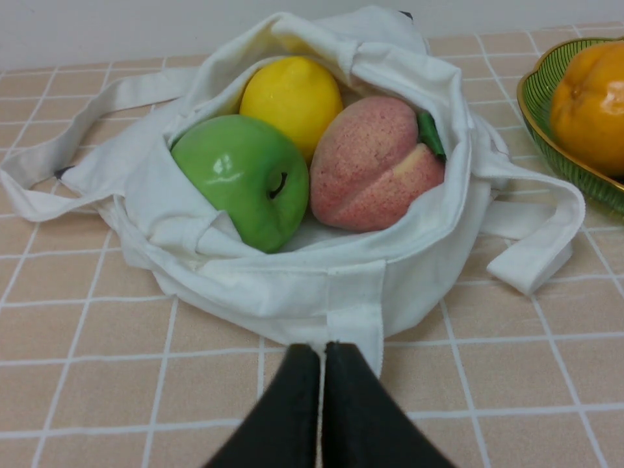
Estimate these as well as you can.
(1) At what distance from the camera does pixel [545, 206] appear? In cm, please.
Solution: ~34.8 centimetres
(2) Let me check the distance from pixel [277, 272] to the bag at [307, 286]. In cm, please.
Solution: ~1.5 centimetres
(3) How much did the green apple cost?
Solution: The photo can't show what the apple cost.
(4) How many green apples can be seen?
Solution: Just one.
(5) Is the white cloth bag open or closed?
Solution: It's open.
